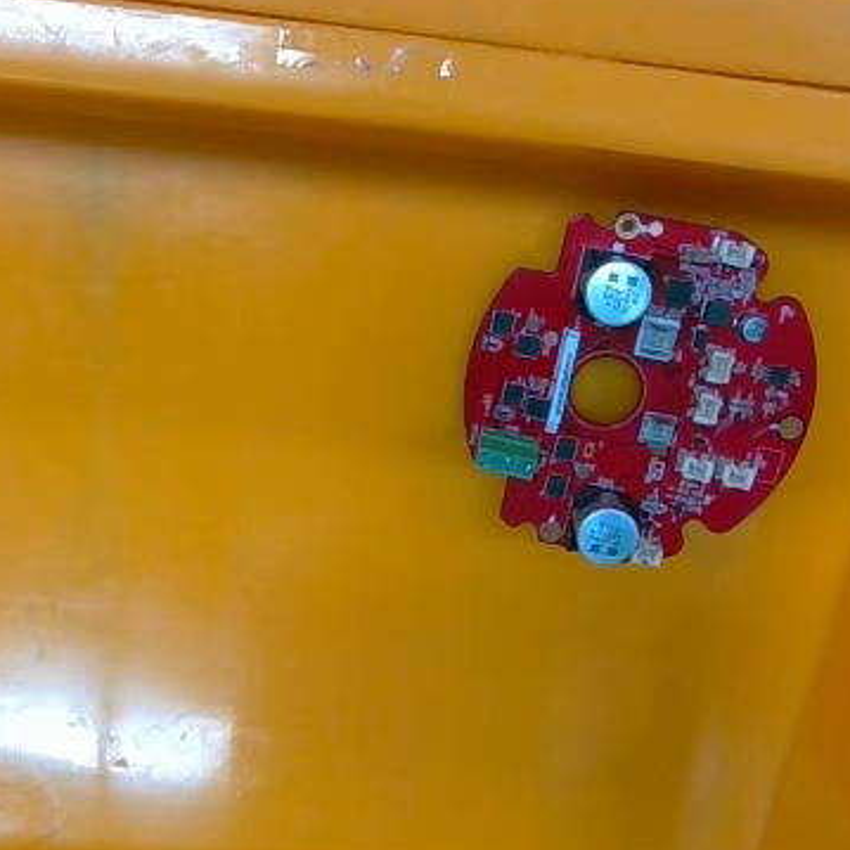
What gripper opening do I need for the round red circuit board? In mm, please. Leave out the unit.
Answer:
92
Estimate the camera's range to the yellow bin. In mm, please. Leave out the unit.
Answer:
256
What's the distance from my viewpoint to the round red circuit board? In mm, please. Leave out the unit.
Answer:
246
